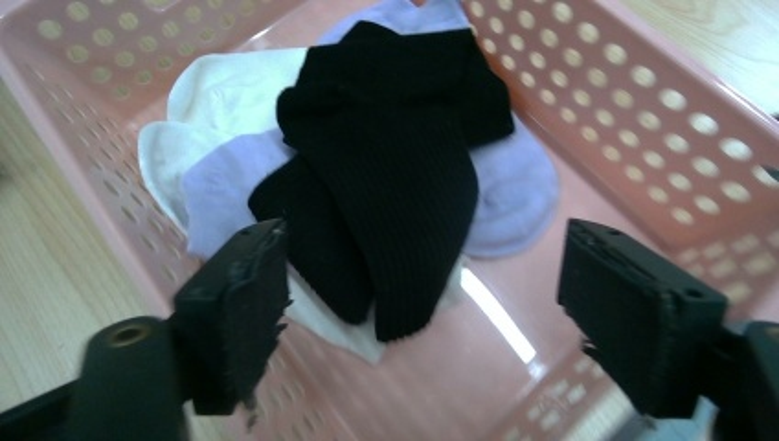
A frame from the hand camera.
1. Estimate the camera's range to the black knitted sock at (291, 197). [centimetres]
18.5
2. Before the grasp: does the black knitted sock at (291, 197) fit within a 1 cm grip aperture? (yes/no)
no
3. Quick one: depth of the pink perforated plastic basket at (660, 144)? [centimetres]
18.0
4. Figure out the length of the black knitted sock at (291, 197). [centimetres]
7.5
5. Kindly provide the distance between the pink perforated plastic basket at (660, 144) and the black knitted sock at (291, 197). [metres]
0.170
